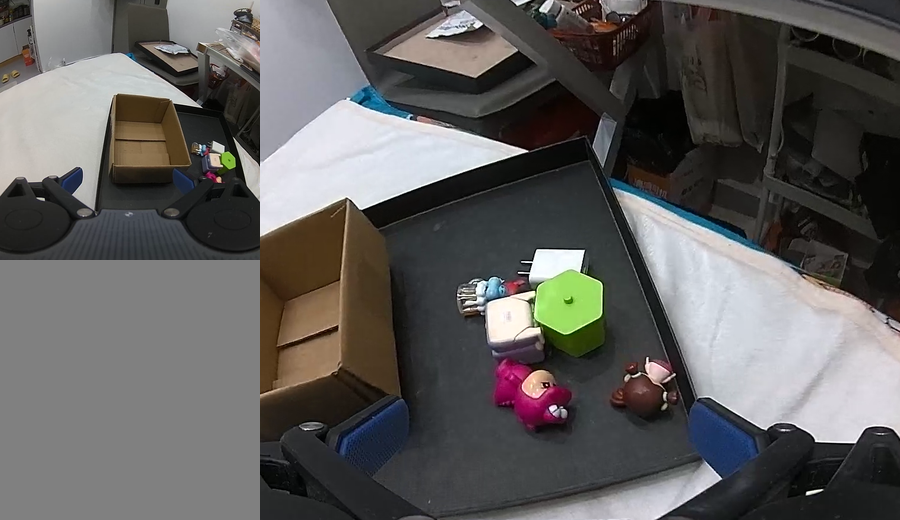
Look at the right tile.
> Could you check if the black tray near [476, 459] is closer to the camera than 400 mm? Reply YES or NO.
YES
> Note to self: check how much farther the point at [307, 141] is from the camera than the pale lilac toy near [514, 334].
Something like 392 mm.
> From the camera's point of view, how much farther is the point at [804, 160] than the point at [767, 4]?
That's about 399 mm.
